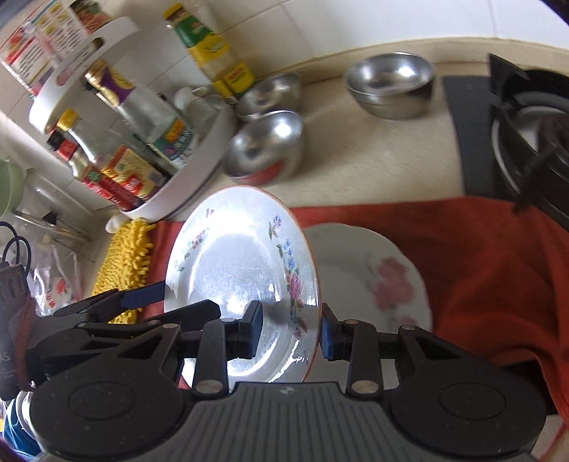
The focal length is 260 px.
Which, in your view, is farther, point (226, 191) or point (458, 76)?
point (458, 76)

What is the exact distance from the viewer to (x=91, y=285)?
526mm

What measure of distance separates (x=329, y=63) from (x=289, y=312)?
42.5cm

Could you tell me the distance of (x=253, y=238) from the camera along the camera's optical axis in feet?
0.547

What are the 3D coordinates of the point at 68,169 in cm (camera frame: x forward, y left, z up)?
(42.8, 48.7, 17.3)

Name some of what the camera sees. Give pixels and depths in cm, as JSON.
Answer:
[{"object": "faded pink flower", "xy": [384, 280], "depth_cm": 18.0}, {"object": "orange-red cloth", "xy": [490, 269], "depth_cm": 14.2}]

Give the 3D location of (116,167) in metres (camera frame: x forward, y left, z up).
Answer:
(0.325, 0.251, 0.118)

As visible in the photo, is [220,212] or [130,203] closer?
[220,212]

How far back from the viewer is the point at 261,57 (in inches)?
15.92

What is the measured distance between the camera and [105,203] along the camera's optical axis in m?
0.551

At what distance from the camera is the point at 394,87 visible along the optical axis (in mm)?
275

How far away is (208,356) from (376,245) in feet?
0.513

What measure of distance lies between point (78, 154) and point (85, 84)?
12.6cm

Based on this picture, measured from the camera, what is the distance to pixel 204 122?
397 mm

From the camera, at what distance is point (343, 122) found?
12.93 inches

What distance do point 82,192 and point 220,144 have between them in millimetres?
398

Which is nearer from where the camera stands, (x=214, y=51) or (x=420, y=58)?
(x=420, y=58)

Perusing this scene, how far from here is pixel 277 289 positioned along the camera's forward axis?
0.487 ft
